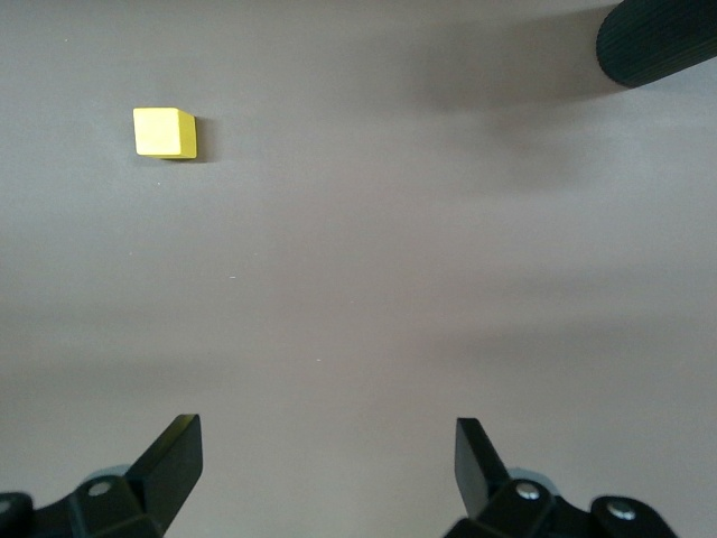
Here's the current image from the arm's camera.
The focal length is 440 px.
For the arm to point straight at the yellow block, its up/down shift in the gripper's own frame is 17 centimeters up.
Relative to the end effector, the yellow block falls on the left.
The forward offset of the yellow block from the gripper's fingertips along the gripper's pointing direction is 33 centimeters.
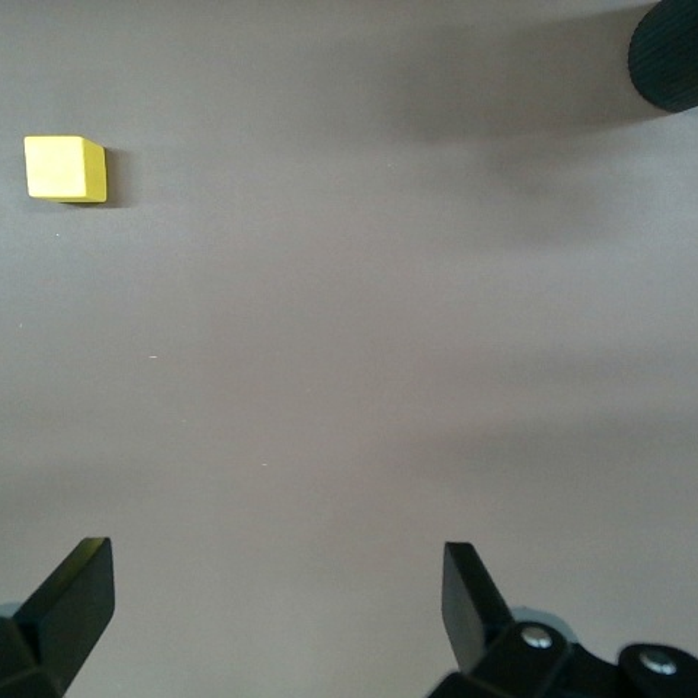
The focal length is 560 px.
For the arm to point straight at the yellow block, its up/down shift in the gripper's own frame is 18 centimeters up.
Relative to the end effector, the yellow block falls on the left.
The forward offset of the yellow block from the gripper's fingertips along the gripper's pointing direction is 33 centimeters.
